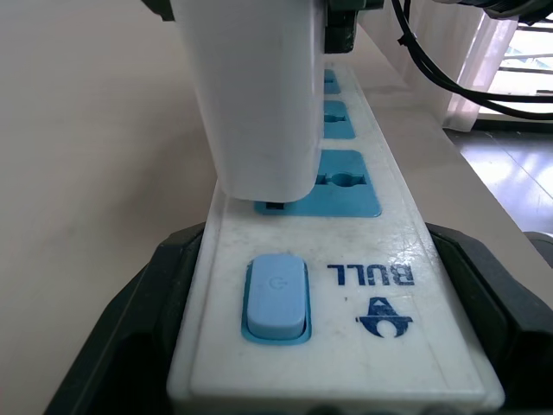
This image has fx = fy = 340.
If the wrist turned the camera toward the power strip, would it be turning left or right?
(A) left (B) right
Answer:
B
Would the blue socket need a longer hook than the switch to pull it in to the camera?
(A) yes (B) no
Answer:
A
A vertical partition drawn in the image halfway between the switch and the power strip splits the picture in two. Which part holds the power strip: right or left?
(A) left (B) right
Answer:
B
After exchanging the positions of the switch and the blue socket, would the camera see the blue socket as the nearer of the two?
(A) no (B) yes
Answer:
B
